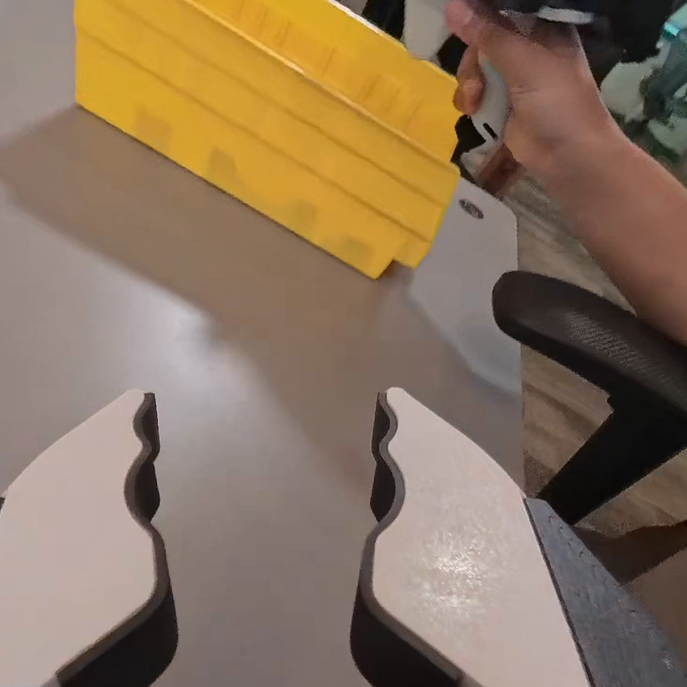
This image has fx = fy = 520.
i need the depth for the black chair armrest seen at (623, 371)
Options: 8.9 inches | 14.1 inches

14.1 inches

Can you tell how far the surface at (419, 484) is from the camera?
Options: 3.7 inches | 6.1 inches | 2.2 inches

3.7 inches

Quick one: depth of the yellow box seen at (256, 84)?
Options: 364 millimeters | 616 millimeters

364 millimeters

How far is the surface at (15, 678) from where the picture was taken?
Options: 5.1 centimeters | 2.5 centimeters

5.1 centimeters

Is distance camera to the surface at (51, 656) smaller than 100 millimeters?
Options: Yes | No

Yes

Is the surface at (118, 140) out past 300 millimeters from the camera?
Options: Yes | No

Yes

